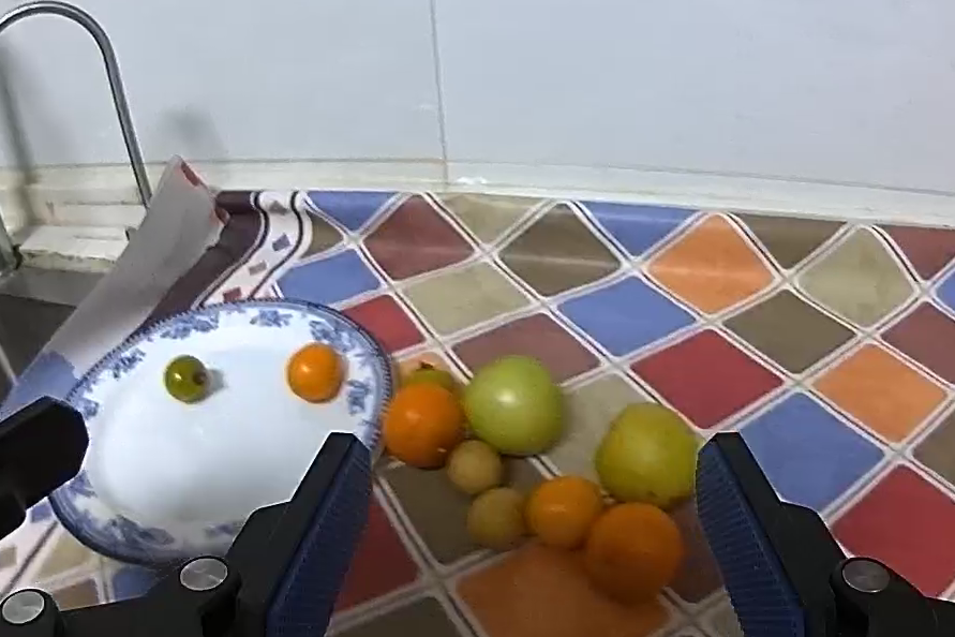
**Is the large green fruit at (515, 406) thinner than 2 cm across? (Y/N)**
N

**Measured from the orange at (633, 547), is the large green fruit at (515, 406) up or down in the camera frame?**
up

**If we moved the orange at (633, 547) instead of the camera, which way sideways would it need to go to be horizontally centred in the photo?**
left

